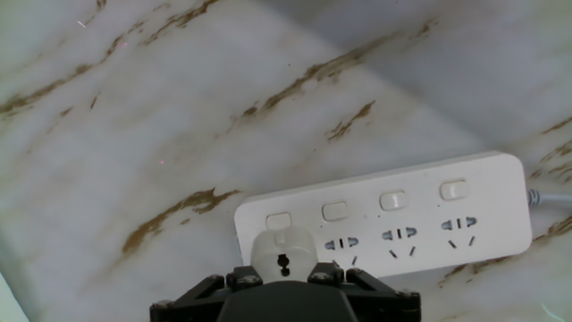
Input: How far back from the lens is the spot at pixel (x=347, y=125) (cm)?
Output: Approx. 31.5 cm
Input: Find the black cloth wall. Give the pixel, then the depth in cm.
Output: Not in this picture
Input: Where in the image can you see the long white power strip?
Output: (x=420, y=224)
